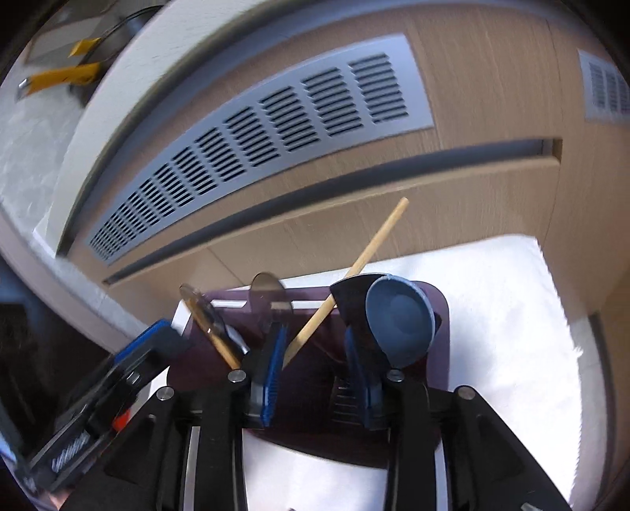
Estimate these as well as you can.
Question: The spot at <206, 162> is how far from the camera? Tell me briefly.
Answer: It's 8.1 inches away.

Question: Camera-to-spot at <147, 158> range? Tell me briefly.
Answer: Around 7.9 inches.

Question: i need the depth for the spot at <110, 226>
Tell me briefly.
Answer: It's about 11.3 inches away.

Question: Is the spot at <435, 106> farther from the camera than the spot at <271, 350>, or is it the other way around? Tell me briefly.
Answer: Looks like the spot at <435, 106>.

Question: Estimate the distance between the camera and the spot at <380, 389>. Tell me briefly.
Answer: Roughly 2.9 inches from the viewpoint.

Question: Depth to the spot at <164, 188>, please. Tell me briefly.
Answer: Maybe 9.1 inches.

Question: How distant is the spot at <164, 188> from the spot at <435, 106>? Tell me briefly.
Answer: 11.1 inches

